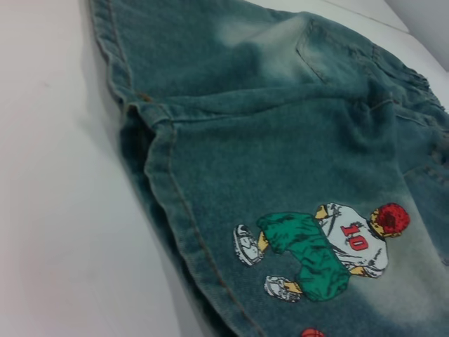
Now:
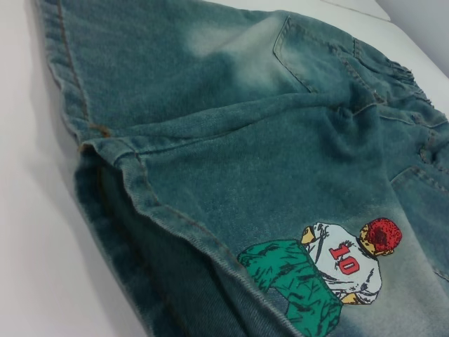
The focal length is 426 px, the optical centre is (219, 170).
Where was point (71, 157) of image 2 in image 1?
[114, 119]
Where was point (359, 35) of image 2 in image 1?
[377, 42]
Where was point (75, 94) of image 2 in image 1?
[121, 66]
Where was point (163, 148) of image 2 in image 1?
[196, 119]
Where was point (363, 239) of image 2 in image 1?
[373, 221]
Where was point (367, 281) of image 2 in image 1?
[374, 259]
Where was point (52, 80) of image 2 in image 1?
[99, 53]
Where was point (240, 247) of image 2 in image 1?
[260, 213]
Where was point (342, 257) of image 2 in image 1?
[352, 235]
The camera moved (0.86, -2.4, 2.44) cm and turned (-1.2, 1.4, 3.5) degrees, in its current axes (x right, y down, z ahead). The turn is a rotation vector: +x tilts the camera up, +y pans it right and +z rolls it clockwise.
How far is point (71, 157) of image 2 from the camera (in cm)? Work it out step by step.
Match in image 1: (114, 119)
Lens distortion: small
Without the rotation = (114, 119) rotated by (1.2, -1.4, -3.5) degrees = (99, 116)
Shift in y = 116 - 157 = -41 px
Pixels from centre = 116 - 170 = -54 px
Depth = (focal length * move down - pixels from centre * move ahead) / shift = (426 * (-2.4) - (-54) * 2.44) / (-41) = (-1022.4 - (-131.76)) / (-41) = -890.64 / (-41) = 21.7 cm
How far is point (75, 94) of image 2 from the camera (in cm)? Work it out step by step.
Match in image 1: (121, 66)
Lens distortion: small
Without the rotation = (121, 66) rotated by (1.2, -1.4, -3.5) degrees = (103, 62)
Shift in y = 62 - 94 = -32 px
Pixels from centre = 62 - 170 = -108 px
Depth = (focal length * move down - pixels from centre * move ahead) / shift = (426 * (-2.4) - (-108) * 2.44) / (-32) = (-1022.4 - (-263.52)) / (-32) = -758.88 / (-32) = 23.7 cm
